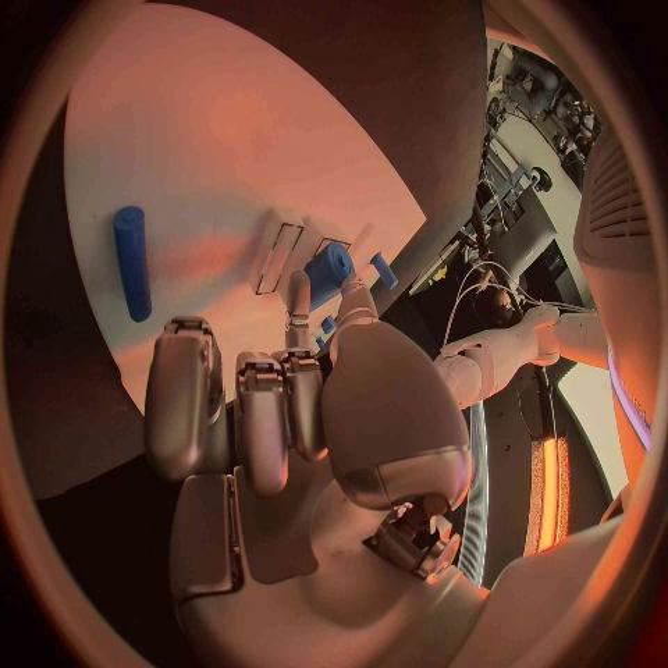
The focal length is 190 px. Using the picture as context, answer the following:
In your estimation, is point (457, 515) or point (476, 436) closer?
point (457, 515)

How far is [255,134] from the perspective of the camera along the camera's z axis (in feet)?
0.213

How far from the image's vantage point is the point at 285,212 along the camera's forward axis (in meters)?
0.110

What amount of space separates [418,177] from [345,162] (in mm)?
122

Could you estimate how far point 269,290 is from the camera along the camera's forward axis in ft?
0.476

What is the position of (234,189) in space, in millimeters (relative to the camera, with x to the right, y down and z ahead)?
(-49, -60, 80)

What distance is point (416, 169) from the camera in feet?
0.526

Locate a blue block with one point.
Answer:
[329, 266]

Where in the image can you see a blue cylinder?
[132, 260]

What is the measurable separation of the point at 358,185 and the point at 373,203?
3.6 cm

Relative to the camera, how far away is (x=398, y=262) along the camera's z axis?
36.4cm

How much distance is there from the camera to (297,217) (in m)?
0.116

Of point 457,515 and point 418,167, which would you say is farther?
point 457,515

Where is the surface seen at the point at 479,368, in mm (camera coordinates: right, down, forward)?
(290, 54, 291)

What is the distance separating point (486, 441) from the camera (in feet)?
6.306

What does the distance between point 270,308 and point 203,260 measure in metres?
0.094

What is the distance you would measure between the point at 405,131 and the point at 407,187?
0.219 feet

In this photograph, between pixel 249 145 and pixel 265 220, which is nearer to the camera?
pixel 249 145

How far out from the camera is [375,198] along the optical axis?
157 mm
